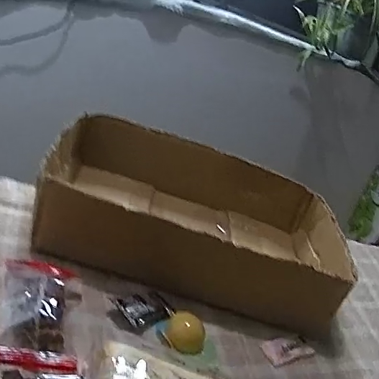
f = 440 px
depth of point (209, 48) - 80.8 centimeters.
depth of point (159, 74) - 80.6 centimeters.
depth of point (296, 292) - 32.8 centimeters.
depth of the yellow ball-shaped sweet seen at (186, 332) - 28.4 centimeters.
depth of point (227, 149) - 92.1 centimeters.
